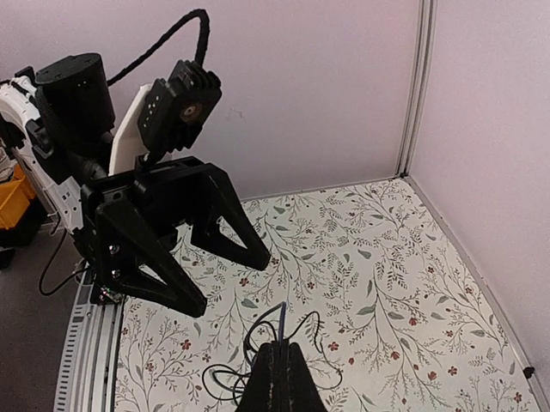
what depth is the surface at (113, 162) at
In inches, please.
It's roughly 6.8 inches from the lens.
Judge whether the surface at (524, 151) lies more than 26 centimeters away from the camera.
yes
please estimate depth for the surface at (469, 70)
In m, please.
Around 0.452 meters.
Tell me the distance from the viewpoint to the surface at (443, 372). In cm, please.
Depth: 37.0 centimeters.
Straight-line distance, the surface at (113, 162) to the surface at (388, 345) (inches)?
18.4 inches
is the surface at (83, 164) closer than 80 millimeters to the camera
no
